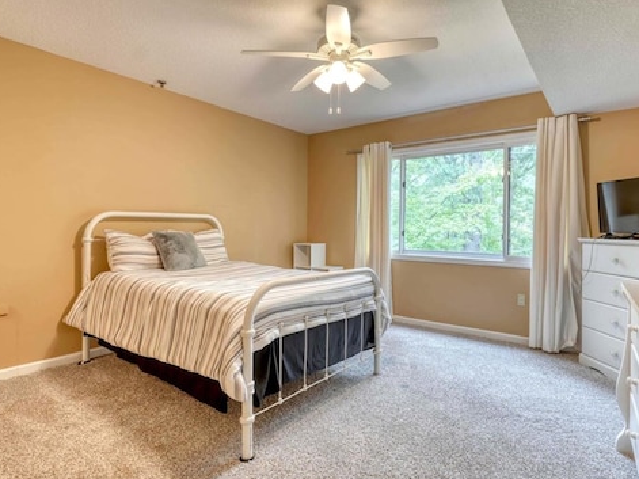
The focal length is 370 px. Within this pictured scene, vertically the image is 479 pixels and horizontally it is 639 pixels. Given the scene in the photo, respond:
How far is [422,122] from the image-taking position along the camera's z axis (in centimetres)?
421

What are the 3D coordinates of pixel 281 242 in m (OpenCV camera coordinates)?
(-0.51, 0.03, 4.95)

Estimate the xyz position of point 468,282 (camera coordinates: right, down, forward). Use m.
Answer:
(1.63, 0.47, 3.96)

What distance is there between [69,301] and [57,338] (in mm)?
301

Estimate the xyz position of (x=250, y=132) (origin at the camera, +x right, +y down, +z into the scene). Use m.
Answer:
(-0.84, -1.32, 4.47)

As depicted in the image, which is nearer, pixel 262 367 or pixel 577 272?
pixel 262 367

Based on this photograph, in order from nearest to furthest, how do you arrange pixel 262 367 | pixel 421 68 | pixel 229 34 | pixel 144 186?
1. pixel 262 367
2. pixel 229 34
3. pixel 421 68
4. pixel 144 186

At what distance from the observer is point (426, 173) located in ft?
14.2

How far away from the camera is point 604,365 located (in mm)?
2821

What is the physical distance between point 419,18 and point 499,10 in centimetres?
46

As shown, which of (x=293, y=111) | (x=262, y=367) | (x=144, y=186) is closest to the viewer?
(x=262, y=367)

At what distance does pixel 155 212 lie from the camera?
11.8 feet

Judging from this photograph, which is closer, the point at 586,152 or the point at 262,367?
the point at 262,367

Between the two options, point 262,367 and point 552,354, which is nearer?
point 262,367

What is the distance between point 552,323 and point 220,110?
4.04 meters

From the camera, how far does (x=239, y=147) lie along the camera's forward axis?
171 inches

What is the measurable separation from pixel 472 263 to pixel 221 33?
3.21 m

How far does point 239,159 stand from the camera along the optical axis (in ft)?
14.3

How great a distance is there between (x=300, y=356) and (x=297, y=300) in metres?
0.37

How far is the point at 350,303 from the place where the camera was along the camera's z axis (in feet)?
8.54

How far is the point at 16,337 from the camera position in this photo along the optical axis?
2.84m

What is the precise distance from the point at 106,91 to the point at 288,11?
1.97m

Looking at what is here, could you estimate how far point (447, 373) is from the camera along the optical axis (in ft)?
9.46
